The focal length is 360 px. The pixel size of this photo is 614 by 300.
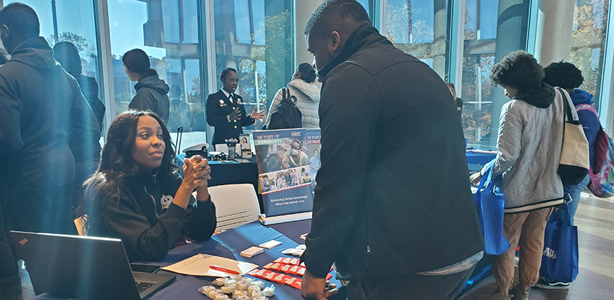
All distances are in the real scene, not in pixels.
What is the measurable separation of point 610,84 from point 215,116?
6319mm

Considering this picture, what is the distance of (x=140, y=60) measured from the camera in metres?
3.17

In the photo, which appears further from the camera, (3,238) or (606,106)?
(606,106)

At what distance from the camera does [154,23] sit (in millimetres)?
5926

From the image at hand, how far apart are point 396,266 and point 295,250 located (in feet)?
2.19

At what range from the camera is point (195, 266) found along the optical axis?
139cm

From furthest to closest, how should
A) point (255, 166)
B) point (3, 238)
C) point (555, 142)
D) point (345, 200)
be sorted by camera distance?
1. point (255, 166)
2. point (555, 142)
3. point (3, 238)
4. point (345, 200)

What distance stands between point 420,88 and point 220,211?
163 cm

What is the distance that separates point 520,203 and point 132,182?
94.2 inches

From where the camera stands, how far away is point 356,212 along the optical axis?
102 cm

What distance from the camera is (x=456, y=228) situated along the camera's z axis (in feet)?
3.29

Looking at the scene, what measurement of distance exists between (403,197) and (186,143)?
5994 mm

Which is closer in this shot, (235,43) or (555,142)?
(555,142)

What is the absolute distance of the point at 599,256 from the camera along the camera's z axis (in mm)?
3457

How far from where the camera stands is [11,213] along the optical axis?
2.01 meters

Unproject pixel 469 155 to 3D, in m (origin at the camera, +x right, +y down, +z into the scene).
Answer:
(1.90, 0.06, 4.22)

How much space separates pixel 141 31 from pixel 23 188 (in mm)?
4437

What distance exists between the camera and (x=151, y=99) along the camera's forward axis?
10.6 ft

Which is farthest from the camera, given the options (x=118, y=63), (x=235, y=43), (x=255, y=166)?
(x=235, y=43)

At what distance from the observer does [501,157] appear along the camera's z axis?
2367mm

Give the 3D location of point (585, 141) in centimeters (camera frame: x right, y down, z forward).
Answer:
(185, -5, 239)

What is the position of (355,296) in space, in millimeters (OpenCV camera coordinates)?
(147, 442, 1088)

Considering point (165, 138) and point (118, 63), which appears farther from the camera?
point (118, 63)
